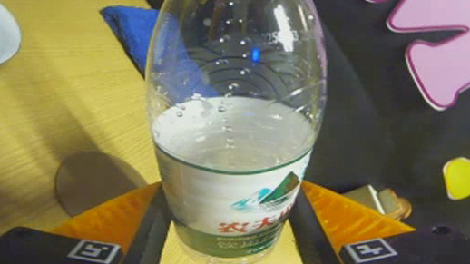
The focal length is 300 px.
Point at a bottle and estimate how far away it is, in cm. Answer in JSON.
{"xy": [238, 65], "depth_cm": 8.5}
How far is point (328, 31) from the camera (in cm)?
52.6
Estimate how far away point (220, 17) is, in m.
0.084
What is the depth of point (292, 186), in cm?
11.0
